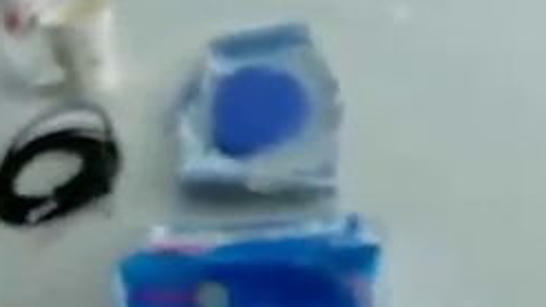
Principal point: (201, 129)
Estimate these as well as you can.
Along the camera axes (x forward, y right, z up), how far is the paper cup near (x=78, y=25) from the camera in each direction? Give signed values in cm.
(39.8, -12.8, 9.6)
